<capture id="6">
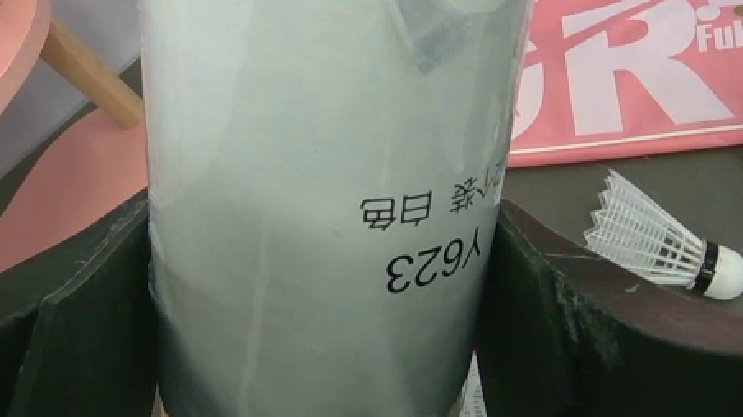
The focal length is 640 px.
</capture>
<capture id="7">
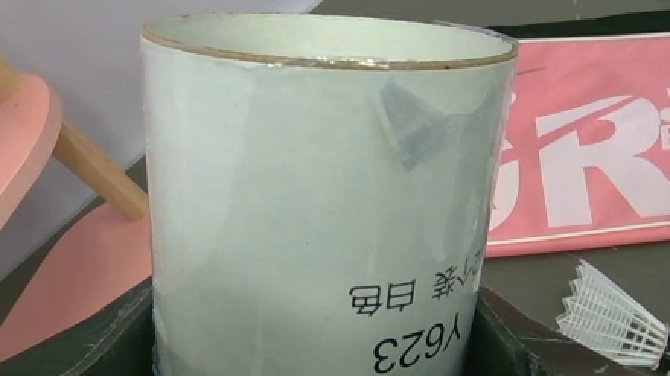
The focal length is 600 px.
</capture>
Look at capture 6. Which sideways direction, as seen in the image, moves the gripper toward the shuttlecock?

right

